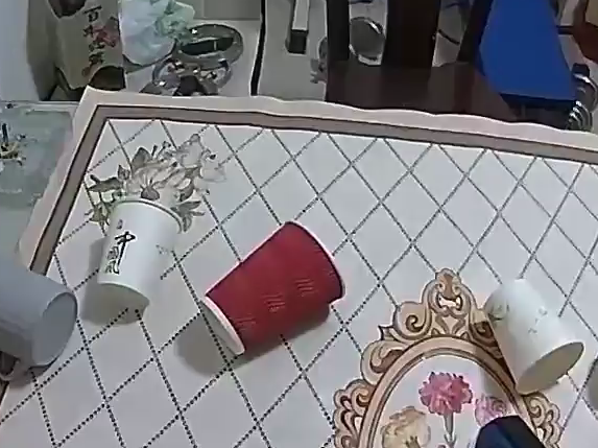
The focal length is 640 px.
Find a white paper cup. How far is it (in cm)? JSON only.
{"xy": [541, 351], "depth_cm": 48.0}
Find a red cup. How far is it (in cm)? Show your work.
Pixel: (285, 284)
Edges: (221, 341), (325, 251)
Size in pixels = √((325 - 221)² + (341 - 251)²) = 138 px
Real size ≈ 11.7 cm
Depth = focal length × real size / size in pixels = 640 × 11.7 / 138 = 54.3 cm
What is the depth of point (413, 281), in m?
0.611
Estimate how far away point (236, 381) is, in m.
0.558
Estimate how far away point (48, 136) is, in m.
0.763
